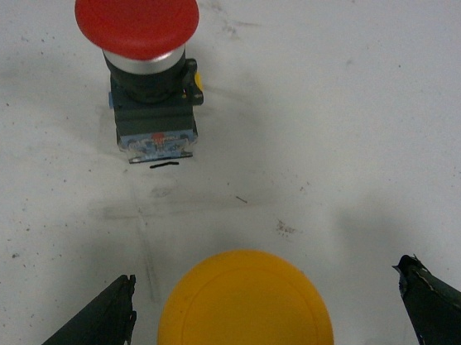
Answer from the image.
How far forward, along the gripper's axis, is the red-capped button near (135,29) from the tips of the jaws? (in inches)
I'd say 1.5 inches.

I need to point straight at the red-capped button near (135,29). How much left/right, how much up/down? (in inches)
Shift it 1.4 inches to the left and 2.6 inches up.

